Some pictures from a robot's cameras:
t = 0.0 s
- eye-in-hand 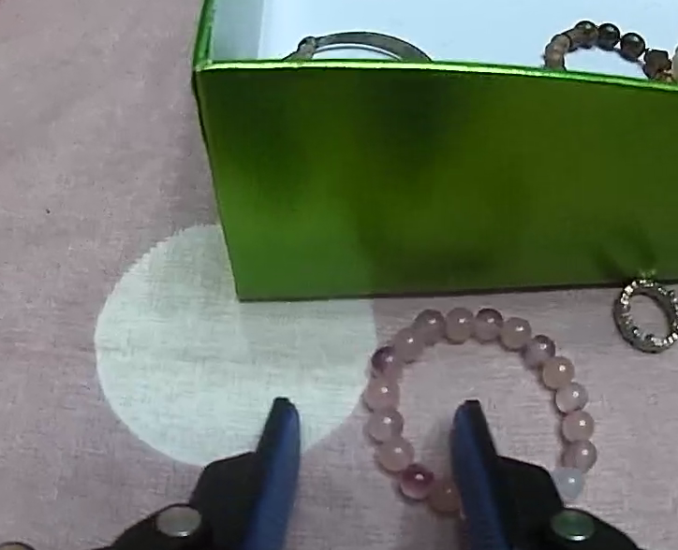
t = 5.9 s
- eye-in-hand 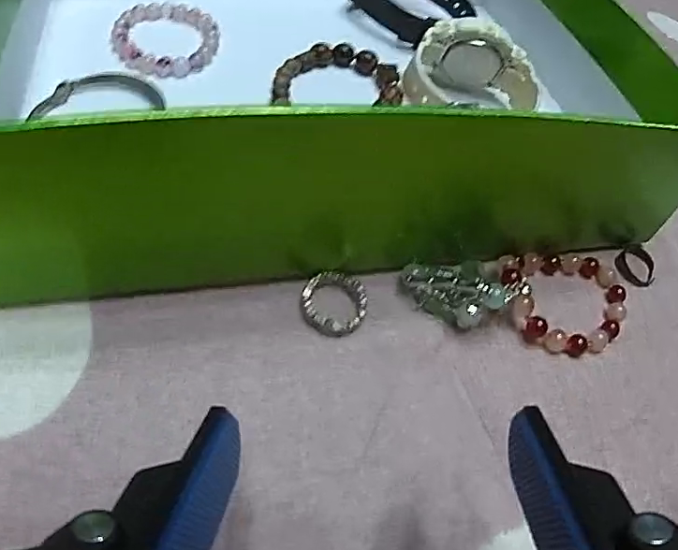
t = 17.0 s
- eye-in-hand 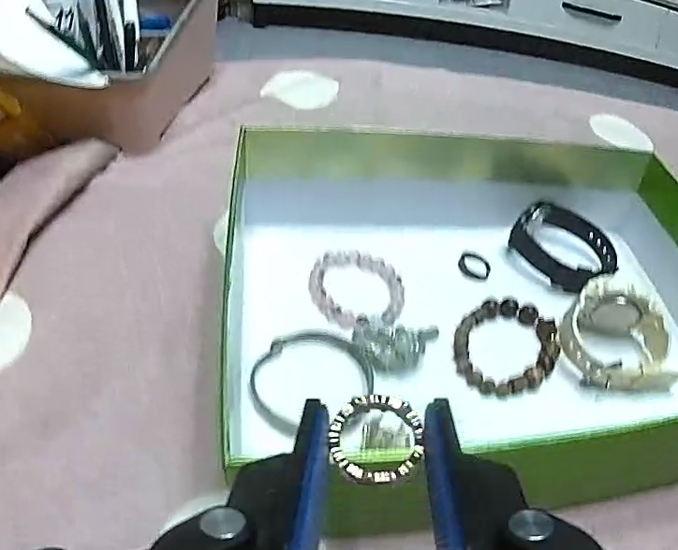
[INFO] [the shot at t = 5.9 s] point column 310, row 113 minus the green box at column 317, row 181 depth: -0.022 metres
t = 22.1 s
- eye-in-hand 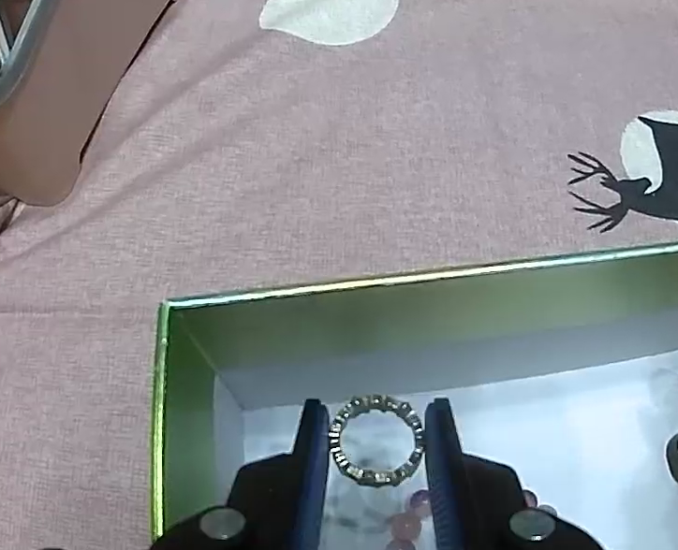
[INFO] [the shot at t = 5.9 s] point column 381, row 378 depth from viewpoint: 0.179 metres
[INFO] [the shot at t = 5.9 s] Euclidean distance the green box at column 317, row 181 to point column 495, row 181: 0.058 metres
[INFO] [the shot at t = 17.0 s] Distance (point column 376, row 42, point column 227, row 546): 1.896 metres
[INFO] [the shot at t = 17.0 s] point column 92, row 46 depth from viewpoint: 0.360 metres
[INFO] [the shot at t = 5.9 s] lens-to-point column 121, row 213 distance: 0.143 metres
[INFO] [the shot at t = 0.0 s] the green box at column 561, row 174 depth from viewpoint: 0.111 metres
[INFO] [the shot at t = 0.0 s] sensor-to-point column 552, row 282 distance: 0.148 metres
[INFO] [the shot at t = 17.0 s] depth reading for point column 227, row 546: 0.075 metres
